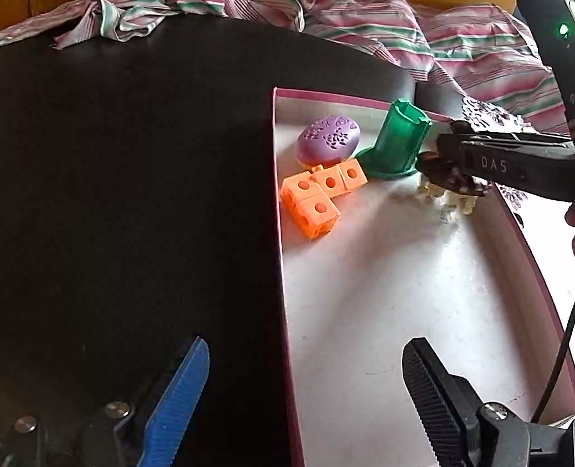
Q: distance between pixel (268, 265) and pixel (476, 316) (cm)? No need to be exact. Roughly 15 centimetres.
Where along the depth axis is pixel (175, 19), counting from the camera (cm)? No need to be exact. Roughly 47 centimetres.
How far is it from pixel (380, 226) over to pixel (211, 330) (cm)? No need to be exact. Roughly 14 centimetres.
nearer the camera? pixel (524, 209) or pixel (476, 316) Pixel (476, 316).
